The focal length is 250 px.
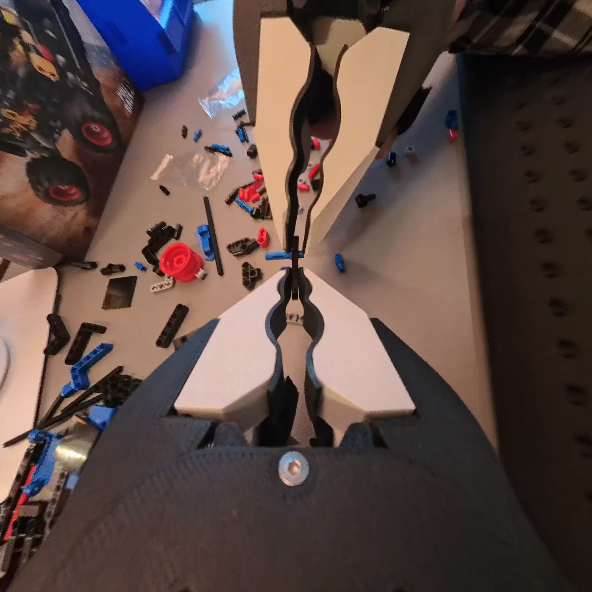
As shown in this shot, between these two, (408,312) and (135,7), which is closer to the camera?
(408,312)

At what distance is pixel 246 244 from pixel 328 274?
77 mm

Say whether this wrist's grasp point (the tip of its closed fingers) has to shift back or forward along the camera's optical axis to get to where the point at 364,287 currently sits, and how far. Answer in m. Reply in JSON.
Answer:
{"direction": "forward", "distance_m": 0.031}

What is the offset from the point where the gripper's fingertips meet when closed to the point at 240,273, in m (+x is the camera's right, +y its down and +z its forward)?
(-0.048, -0.004, 0.064)

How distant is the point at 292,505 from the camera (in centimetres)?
4.4

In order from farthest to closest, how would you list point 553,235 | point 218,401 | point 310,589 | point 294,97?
point 553,235 → point 294,97 → point 218,401 → point 310,589

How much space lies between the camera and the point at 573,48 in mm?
173

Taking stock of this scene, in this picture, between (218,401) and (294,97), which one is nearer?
(218,401)

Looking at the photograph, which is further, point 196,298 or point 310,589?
point 196,298

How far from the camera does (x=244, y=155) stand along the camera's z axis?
26.4cm

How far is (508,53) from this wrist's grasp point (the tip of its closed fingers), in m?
0.235

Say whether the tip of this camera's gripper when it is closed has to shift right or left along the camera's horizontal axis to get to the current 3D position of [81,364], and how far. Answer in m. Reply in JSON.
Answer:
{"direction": "left", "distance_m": 0.190}

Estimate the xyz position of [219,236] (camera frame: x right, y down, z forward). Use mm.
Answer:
(-73, -56, 236)

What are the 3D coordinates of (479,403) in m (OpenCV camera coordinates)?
(0.105, 0.061, 0.142)

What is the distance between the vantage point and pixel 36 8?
229 mm

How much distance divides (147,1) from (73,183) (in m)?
0.329

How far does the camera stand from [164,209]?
26.9 cm

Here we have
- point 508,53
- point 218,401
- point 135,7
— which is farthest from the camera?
point 135,7

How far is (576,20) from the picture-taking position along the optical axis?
16.2 centimetres

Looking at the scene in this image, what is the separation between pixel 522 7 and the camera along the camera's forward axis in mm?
159

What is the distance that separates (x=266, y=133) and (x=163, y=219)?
0.189 meters

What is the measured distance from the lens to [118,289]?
0.796 ft

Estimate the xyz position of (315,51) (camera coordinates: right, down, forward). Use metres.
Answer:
(0.009, -0.107, 0.108)

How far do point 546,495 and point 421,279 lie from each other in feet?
0.398

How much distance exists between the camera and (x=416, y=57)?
101mm

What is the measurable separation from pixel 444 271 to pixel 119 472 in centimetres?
19.1

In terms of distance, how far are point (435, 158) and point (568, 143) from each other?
76mm
